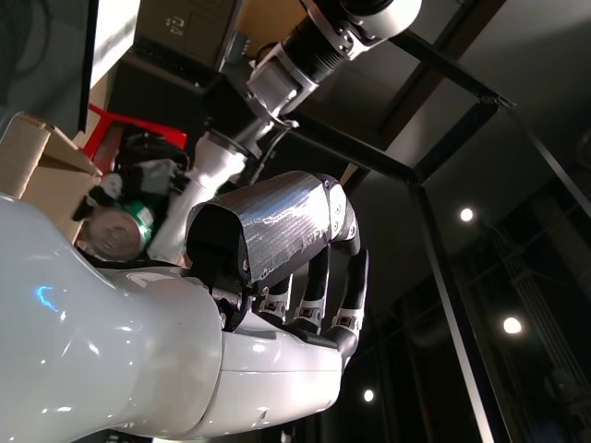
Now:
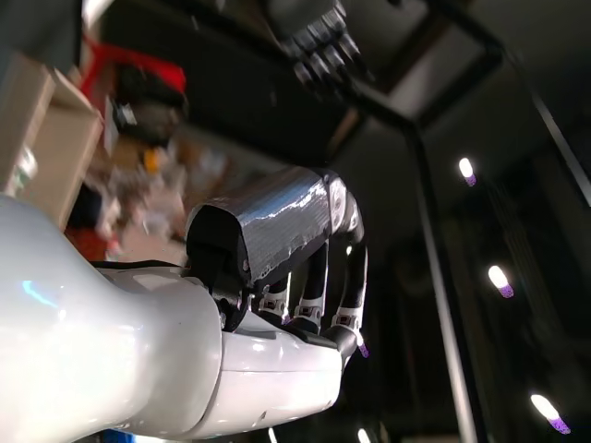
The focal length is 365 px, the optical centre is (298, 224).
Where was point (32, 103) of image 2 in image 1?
[26, 158]
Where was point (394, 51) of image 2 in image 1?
[388, 107]
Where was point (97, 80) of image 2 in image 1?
[101, 144]
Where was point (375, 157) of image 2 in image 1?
[376, 207]
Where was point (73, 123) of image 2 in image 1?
[73, 180]
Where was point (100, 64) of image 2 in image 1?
[107, 127]
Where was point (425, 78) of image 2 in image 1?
[420, 131]
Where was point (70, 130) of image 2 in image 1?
[69, 187]
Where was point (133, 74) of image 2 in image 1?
[138, 135]
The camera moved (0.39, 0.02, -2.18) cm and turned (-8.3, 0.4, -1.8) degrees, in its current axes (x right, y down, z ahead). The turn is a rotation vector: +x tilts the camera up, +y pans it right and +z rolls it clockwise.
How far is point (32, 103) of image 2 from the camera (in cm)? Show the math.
Match in image 1: (26, 158)
Lens distortion: small
Without the rotation = (26, 158) rotated by (8.3, -0.4, 1.8) degrees = (14, 92)
Parallax in x = 14 - 32 = -18 px
Pixels from centre = 14 - 298 = -284 px
Depth = (focal length · move right - pixels from centre · move ahead) / parallax = (365 · 0.39 - (-284) · (-2.18)) / (-18) = (142.35 - 619.12) / (-18) = -476.77 / (-18) = 26.5 cm
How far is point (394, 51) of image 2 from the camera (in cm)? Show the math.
Match in image 1: (388, 107)
Lens distortion: small
Without the rotation = (388, 107) rotated by (8.3, -0.4, 1.8) degrees = (395, 49)
Parallax in y = 49 - 51 = -2 px, too small to triangulate
Depth ≈ 297.0 cm
